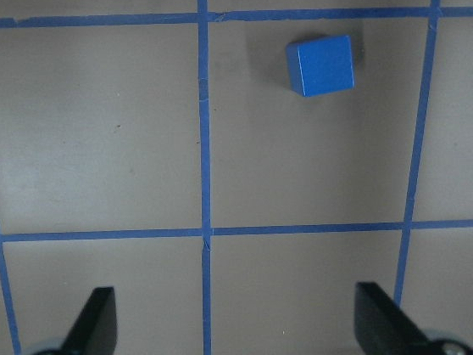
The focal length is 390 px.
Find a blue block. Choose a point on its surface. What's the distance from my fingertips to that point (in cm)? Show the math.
Where the fingertips would meet: at (232, 293), depth ~ 16.0 cm
Blue block: at (321, 62), depth ~ 36.6 cm
Ahead = object depth - fingertip depth = 36.6 - 16.0 = 20.6 cm
Right of the fingertips ~ 9.8 cm
Down from the fingertips ~ -14.0 cm
Distance = sqrt(ahead**2 + right**2 + down**2) = sqrt(20.6**2 + 9.8**2 + (-14.0)**2) = 26.8 cm
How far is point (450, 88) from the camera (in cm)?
42.5
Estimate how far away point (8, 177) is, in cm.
44.1
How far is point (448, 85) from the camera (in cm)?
42.4
